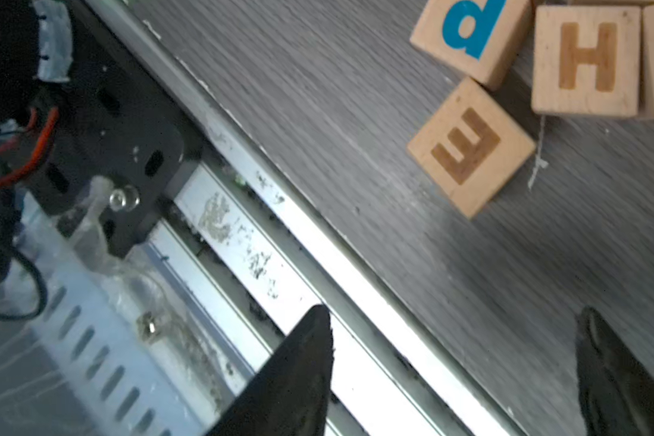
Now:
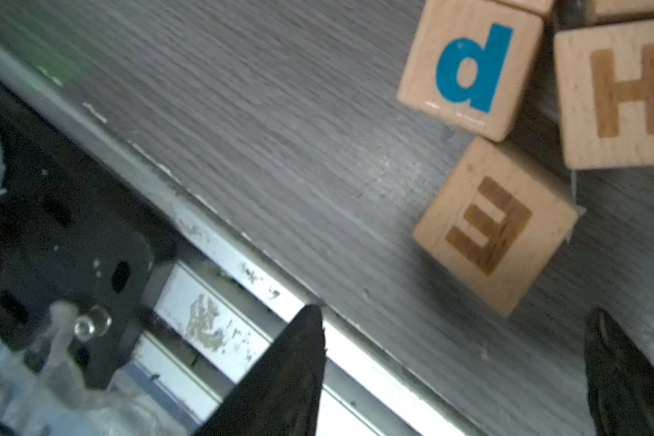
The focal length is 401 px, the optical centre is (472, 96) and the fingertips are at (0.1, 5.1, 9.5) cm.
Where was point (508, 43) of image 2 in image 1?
[501, 8]
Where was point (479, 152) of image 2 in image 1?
[467, 88]
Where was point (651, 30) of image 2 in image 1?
[608, 12]
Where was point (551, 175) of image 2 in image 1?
[521, 120]
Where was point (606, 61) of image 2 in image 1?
[572, 31]
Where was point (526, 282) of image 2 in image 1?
[489, 191]
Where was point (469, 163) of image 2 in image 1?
[458, 95]
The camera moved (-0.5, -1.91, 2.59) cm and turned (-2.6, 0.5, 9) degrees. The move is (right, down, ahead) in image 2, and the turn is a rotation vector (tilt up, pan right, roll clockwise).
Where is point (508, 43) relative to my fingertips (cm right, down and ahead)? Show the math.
In image 1: (501, 8)
Lens distortion: small
Without the rotation = (501, 8) rotated by (2.6, -0.5, -9) degrees = (482, -14)
Parallax in y = -14 − 43 = -57 px
Pixels from centre = -14 − 96 = -110 px
Depth = (focal length × move down − pixels from centre × move ahead) / parallax = (401 × (-1.91) − (-110) × 2.59) / (-57) = (-765.91 − (-284.9)) / (-57) = -481.01 / (-57) = 8.4 cm
Right of the camera = (x − centre x) × depth / focal length = (508 − 472) × 8.4 / 401 = 0.8 cm
Down from the camera = (y − centre y) × depth / focal length = (43 − 96) × 8.4 / 401 = -1.1 cm
From the fingertips = (right, down, depth) − fingertips = (0.8, -1.1, 8.4) − (0.1, 5.1, 9.5) = (0.7, -6.2, -1.1) cm
Would the fingertips close on that exact spot? no
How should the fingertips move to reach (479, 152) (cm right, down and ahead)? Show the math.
In image 1: (467, 88)
Lens distortion: small
Without the rotation = (467, 88) rotated by (2.6, -0.5, -9) degrees = (461, 71)
Parallax in y = 71 − 152 = -81 px
Pixels from centre = 71 − 96 = -25 px
Depth = (focal length × move down − pixels from centre × move ahead) / parallax = (401 × (-1.91) − (-25) × 2.59) / (-81) = (-765.91 − (-64.75)) / (-81) = -701.16 / (-81) = 8.7 cm
Right of the camera = (x − centre x) × depth / focal length = (479 − 472) × 8.7 / 401 = 0.2 cm
Down from the camera = (y − centre y) × depth / focal length = (152 − 96) × 8.7 / 401 = 1.2 cm
From the fingertips = (right, down, depth) − fingertips = (0.2, 1.2, 8.7) − (0.1, 5.1, 9.5) = (0.1, -3.9, -0.8) cm
Would the fingertips close on that exact spot? no
